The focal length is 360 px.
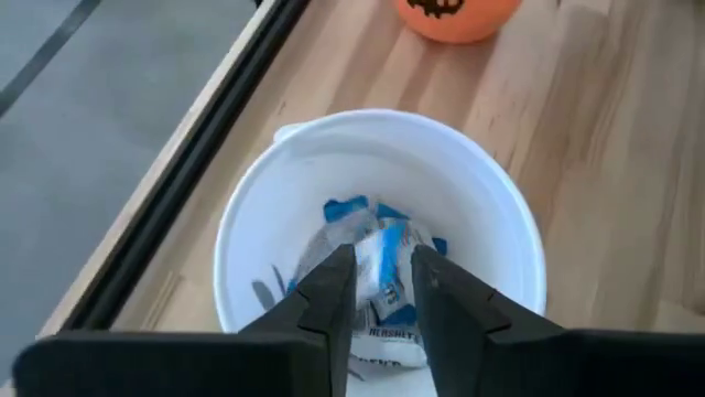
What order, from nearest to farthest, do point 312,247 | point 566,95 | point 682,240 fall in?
point 312,247 → point 682,240 → point 566,95

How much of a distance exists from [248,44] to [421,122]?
216 millimetres

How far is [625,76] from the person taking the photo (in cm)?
32.4

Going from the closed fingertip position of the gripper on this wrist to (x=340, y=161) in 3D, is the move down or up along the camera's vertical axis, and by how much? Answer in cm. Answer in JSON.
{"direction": "up", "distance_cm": 4.2}

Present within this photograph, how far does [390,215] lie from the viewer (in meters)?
0.232

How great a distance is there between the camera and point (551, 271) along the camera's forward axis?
0.883 ft

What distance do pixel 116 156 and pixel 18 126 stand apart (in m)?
0.411

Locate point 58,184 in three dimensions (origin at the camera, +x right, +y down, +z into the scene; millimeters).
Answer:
(-1024, -58, 1222)

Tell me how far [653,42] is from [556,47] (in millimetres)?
93

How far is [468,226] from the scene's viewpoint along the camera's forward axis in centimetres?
20.6

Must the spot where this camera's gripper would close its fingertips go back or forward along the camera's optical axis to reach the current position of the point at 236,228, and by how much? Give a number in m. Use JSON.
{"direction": "forward", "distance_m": 0.059}

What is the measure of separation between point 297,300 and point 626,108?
14.41 inches

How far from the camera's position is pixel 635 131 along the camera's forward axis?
306mm

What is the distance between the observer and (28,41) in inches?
55.99

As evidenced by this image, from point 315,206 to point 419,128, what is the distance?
0.084 metres

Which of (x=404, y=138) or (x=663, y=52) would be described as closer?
(x=404, y=138)

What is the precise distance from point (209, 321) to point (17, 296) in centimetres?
128.6

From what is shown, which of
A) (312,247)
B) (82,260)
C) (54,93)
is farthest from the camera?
(54,93)

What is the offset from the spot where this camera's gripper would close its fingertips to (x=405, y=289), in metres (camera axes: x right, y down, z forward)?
(0.020, 0.032, 0.099)

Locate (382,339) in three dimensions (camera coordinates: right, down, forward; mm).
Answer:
(17, 82, 211)

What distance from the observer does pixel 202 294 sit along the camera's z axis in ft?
0.867

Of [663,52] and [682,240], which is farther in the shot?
[663,52]

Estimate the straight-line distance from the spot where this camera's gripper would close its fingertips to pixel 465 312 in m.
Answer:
0.044

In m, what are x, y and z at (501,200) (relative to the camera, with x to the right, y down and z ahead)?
(0.071, -0.001, 0.172)

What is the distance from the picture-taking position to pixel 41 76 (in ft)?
4.489

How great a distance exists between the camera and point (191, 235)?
27.9 centimetres

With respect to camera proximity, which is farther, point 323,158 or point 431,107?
point 431,107
